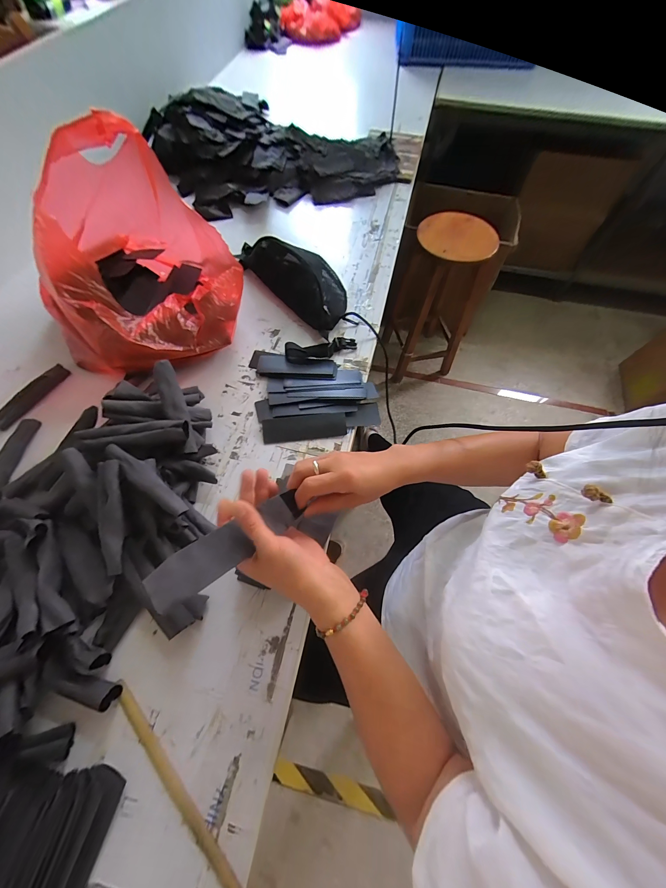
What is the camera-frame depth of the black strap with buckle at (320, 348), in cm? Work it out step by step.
Edge pixels: (284, 354), (356, 347)
Actual size across the line of sight ≈ 14.6 cm
Size in the image = √((356 - 284)² + (354 - 347)²) = 72 px
Focal length ≈ 300 px
Distance from the camera = focal length · actual size / size in the image = 300 · 14.6 / 72 = 60.8 cm
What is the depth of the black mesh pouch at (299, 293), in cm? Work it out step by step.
Edge pixels: (245, 243), (337, 324)
Actual size across the line of sight ≈ 27.4 cm
Size in the image = √((337 - 245)² + (324 - 243)²) = 123 px
Distance from the camera = focal length · actual size / size in the image = 300 · 27.4 / 123 = 66.8 cm
